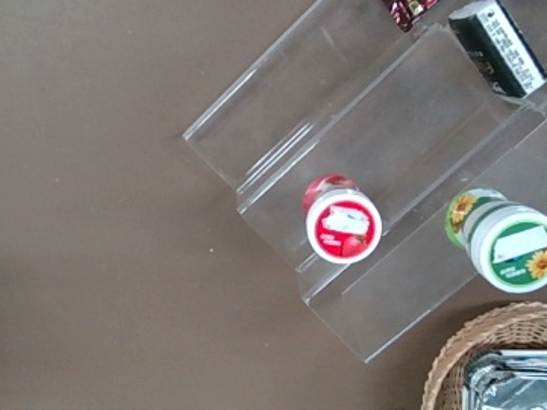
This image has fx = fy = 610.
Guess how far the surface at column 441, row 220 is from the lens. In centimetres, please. That's 55.7 cm.
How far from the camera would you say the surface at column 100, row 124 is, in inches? It's 23.0 in away.
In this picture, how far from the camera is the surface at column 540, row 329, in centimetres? Roughly 63.4 cm.
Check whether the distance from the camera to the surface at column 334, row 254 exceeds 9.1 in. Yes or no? yes
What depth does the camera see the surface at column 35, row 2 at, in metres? I'd say 0.552 m.
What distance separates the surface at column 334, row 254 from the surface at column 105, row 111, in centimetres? About 29.7 cm, straight-line.
